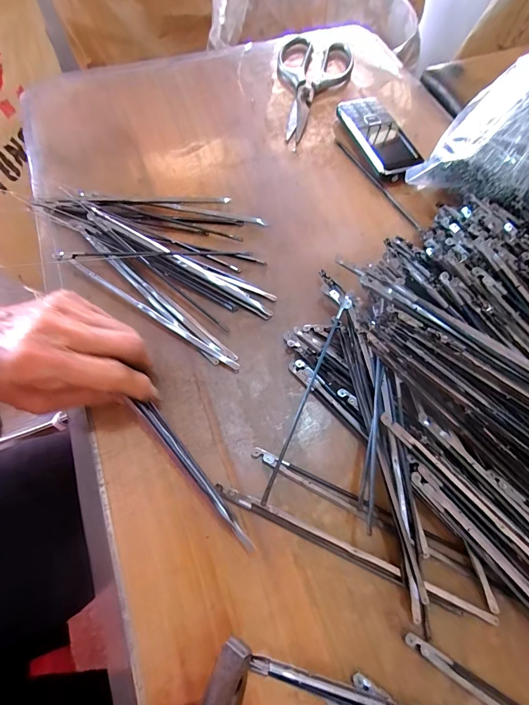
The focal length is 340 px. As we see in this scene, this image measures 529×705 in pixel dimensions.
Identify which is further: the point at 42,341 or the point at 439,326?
the point at 439,326

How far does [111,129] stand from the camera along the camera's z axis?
0.385 metres

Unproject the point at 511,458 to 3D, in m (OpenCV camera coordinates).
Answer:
(0.165, 0.071, 0.225)

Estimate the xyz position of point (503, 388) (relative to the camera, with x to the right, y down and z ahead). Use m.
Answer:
(0.162, 0.024, 0.228)

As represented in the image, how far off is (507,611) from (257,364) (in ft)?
0.747

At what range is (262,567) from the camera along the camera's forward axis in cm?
21.5

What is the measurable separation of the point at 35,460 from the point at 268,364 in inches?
9.08

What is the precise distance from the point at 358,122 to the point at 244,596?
18.17 inches

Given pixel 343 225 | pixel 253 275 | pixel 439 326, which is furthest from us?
pixel 343 225

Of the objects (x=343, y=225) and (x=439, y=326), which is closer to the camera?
(x=439, y=326)

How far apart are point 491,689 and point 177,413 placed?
9.92 inches

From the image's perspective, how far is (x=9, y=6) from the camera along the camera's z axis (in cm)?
57.0

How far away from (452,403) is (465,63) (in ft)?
1.590

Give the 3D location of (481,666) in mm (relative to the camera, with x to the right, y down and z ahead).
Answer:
(127, 184, 198)

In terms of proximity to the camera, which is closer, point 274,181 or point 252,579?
point 252,579

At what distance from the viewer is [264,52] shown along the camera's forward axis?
455mm

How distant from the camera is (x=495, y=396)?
229 millimetres

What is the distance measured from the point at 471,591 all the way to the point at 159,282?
31.9 cm

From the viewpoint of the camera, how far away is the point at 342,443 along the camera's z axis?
0.250 metres

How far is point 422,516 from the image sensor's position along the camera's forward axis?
0.229 m

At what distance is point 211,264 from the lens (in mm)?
309

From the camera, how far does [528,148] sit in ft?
0.992

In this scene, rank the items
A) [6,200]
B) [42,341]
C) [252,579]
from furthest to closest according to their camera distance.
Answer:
1. [6,200]
2. [252,579]
3. [42,341]
